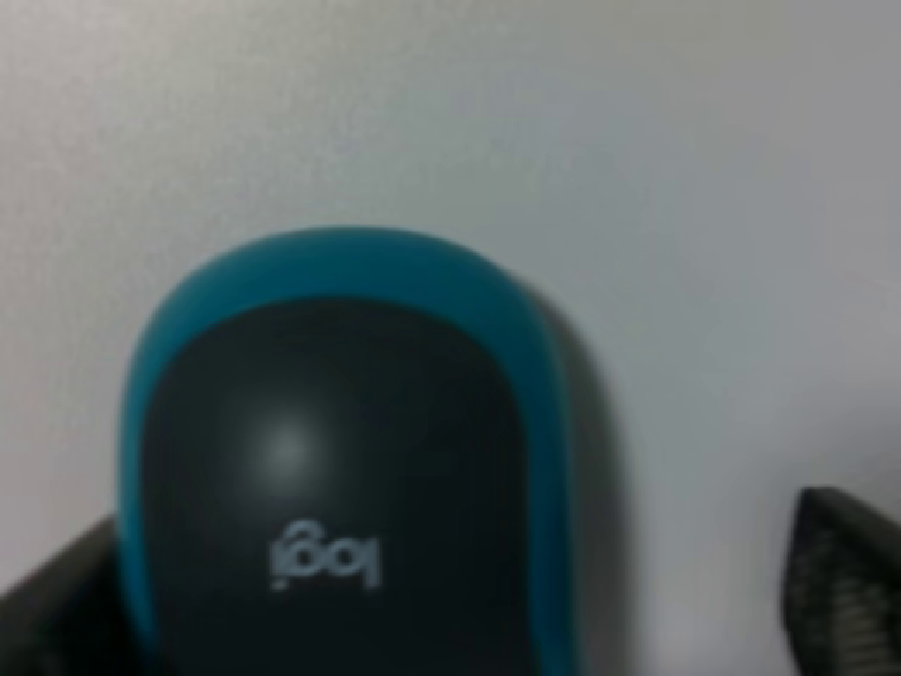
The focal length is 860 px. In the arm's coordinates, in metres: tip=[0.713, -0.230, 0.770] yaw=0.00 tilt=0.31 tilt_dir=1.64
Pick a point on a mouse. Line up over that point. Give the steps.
Mouse: pixel (345, 466)
Going straight down, the gripper lands at: (470, 551)
Offset right in the picture ≈ -0.014 m
Offset up in the picture ≈ 0.019 m
Picture right, in the arm's axes = (cos(yaw), sin(yaw)) = (cos(0.00), sin(0.00)) = (1.000, 0.000)
Picture up, in the arm's axes = (-sin(yaw), cos(yaw)) = (0.000, 1.000)
Move = offset right × picture right + offset up × picture up = -0.014 × (1.000, 0.000) + 0.019 × (0.000, 1.000) = (-0.014, 0.019) m
New position = tip + move = (0.713, -0.230) + (-0.014, 0.019) = (0.699, -0.211) m
Length of the move = √((-0.014)² + 0.019²) = 0.024 m
Lined up already (within 0.02 m)? 0.024 ≥ 0.02, so no
